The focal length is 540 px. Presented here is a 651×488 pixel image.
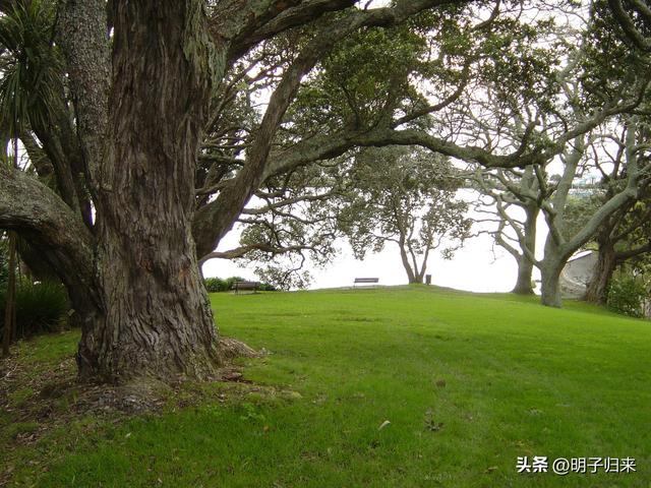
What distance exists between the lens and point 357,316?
14195mm

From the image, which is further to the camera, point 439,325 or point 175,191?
point 439,325

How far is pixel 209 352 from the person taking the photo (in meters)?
6.70

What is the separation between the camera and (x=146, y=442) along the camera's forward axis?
5008 mm

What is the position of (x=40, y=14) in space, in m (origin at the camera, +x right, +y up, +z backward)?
(-4.01, 3.22, -7.57)

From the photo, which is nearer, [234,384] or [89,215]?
[234,384]

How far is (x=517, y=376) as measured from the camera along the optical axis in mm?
7723

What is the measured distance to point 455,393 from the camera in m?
6.66

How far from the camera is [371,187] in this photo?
2302 centimetres

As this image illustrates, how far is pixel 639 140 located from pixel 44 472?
1082 inches

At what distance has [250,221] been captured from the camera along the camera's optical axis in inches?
754

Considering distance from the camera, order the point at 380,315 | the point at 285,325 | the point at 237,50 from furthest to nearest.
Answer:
the point at 380,315 > the point at 285,325 > the point at 237,50

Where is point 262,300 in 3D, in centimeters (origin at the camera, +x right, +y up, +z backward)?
(-237, -214, -2038)

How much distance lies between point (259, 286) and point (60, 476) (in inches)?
944

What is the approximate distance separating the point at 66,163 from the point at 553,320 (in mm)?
12565

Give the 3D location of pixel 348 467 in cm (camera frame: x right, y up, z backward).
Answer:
(20, -194, -469)

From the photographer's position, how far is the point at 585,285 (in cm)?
3388

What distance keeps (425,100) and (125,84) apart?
22.6 feet

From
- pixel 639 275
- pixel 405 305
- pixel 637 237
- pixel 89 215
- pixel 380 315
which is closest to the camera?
pixel 89 215

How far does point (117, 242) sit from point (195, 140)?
1.45 metres

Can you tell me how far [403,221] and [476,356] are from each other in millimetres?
22891

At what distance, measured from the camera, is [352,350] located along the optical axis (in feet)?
30.0

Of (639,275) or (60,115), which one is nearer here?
(60,115)
